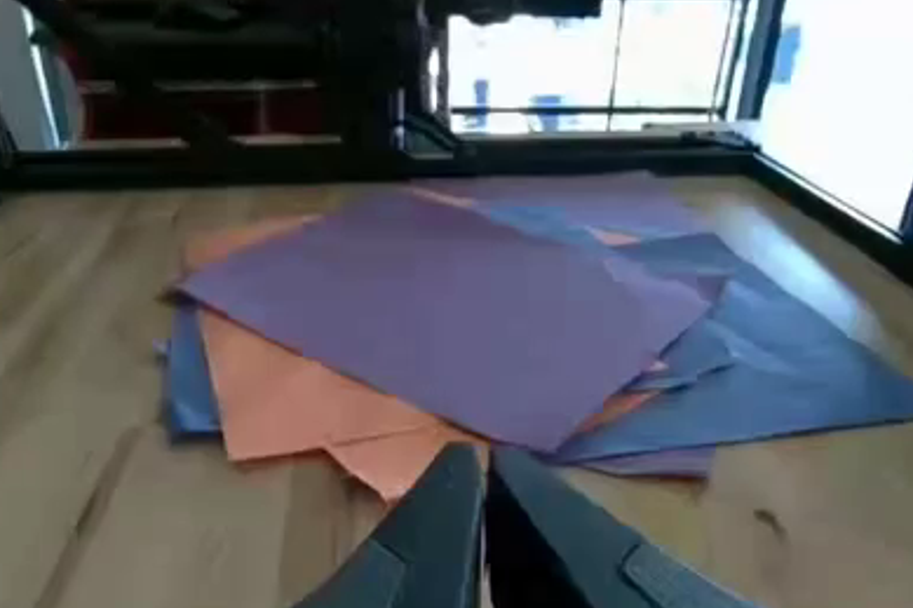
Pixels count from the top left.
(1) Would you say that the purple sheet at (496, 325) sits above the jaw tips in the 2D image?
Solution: yes
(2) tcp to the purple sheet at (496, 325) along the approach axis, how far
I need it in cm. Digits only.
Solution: 35
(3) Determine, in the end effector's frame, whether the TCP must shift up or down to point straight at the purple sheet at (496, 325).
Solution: down
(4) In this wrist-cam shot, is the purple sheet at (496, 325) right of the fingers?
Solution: yes
